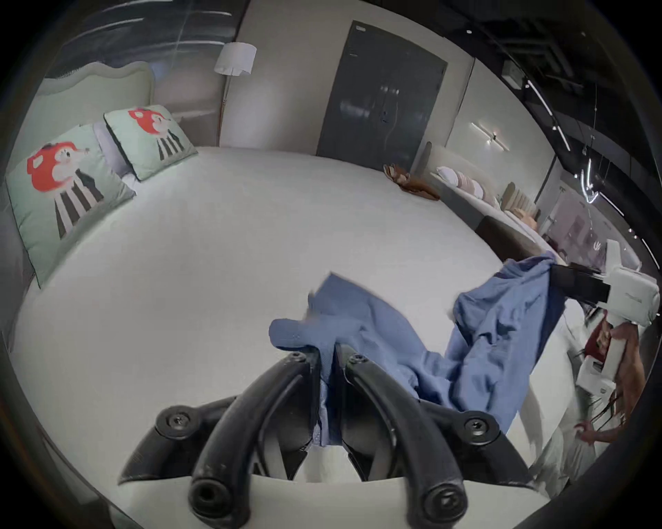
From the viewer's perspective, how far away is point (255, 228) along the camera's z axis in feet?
1.261

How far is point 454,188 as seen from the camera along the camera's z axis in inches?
80.99

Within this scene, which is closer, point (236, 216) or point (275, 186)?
point (236, 216)

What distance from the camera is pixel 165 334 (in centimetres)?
18.0

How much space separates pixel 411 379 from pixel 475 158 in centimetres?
388.3

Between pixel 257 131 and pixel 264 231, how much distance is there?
8.144 feet

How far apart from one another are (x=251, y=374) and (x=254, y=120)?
109.05 inches

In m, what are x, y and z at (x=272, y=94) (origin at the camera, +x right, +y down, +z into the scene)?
(-0.731, -2.099, 1.761)

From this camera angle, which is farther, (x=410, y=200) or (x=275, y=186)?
(x=410, y=200)

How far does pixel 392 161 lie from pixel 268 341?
9.983ft

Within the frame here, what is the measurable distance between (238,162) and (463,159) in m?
3.244

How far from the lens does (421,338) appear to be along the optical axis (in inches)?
10.46

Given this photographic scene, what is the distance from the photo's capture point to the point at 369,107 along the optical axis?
6.650 feet

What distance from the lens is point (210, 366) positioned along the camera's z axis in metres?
0.175

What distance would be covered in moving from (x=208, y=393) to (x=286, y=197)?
1.631 ft

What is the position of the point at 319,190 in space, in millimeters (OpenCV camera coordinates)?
(-39, -242, 619)

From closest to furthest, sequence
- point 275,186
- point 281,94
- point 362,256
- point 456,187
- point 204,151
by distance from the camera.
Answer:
1. point 362,256
2. point 275,186
3. point 204,151
4. point 281,94
5. point 456,187

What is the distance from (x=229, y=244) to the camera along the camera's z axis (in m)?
0.331

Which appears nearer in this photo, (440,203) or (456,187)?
(440,203)

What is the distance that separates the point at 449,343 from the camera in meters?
0.266

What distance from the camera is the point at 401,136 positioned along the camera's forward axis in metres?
2.331

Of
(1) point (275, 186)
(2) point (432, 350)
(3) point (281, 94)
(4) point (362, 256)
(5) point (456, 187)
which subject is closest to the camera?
(2) point (432, 350)

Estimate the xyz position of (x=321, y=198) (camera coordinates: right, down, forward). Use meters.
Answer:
(-0.031, -0.200, 0.573)
